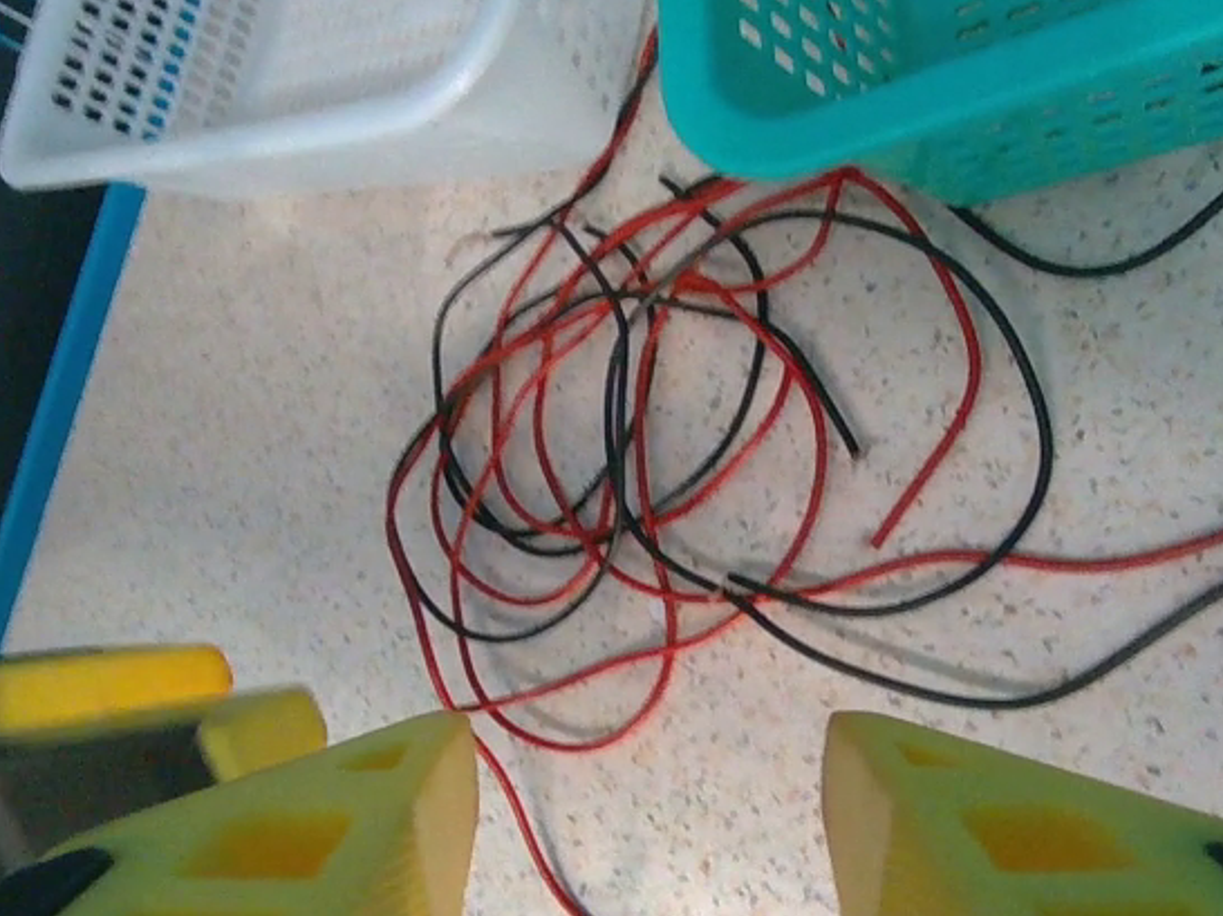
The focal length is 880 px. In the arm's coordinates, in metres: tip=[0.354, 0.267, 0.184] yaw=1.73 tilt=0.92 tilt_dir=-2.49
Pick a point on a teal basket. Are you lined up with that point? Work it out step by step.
Teal basket: at (991, 88)
Where the gripper would land, going straight down: (994, 732)
Error right in the image ≈ 0.037 m
Error up in the image ≈ 0.112 m
Image right, in the arm's axes = (cos(yaw), sin(yaw)) = (cos(1.73), sin(1.73)) = (-0.159, 0.987)
Image up, in the arm's axes = (-sin(yaw), cos(yaw)) = (-0.987, -0.159)
Move = error right × image right + error up × image up = 0.037 × (-0.159, 0.987) + 0.112 × (-0.987, -0.159) = (-0.116, 0.019) m
Goal = tip + move = (0.354, 0.267) + (-0.116, 0.019) = (0.238, 0.286) m
Distance to move = √((-0.116)² + 0.019²) = 0.118 m
Lined up (within 0.02 m)? 0.118 ≥ 0.02, so no
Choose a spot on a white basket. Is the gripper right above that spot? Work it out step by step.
White basket: at (363, 110)
Where the gripper would land, going straight down: (994, 732)
Error right in the image ≈ -0.132 m
Error up in the image ≈ 0.178 m
Image right, in the arm's axes = (cos(yaw), sin(yaw)) = (cos(1.73), sin(1.73)) = (-0.159, 0.987)
Image up, in the arm's axes = (-sin(yaw), cos(yaw)) = (-0.987, -0.159)
Move = error right × image right + error up × image up = -0.132 × (-0.159, 0.987) + 0.178 × (-0.987, -0.159) = (-0.155, -0.159) m
Goal = tip + move = (0.354, 0.267) + (-0.155, -0.159) = (0.199, 0.108) m
Distance to move = √((-0.155)² + (-0.159)²) = 0.222 m
Lined up (within 0.02 m)? 0.222 ≥ 0.02, so no
